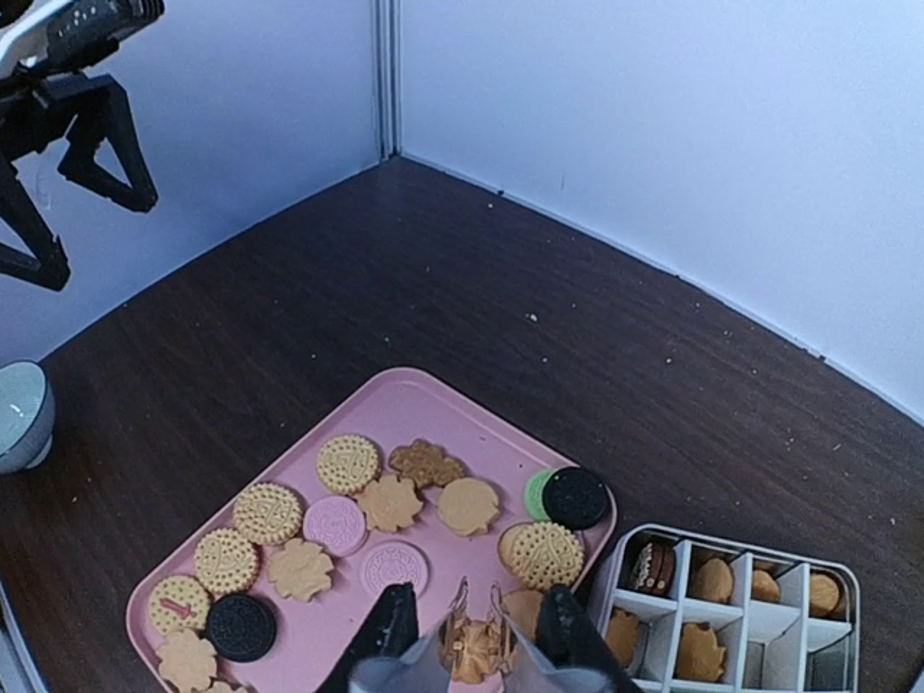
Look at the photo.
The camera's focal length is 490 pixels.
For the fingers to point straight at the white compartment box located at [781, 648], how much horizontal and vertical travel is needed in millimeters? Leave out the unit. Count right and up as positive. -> [+198, -183]
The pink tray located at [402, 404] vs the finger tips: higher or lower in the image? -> higher
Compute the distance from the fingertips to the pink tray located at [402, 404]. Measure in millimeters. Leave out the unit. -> 300
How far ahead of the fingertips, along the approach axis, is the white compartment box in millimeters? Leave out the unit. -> 67
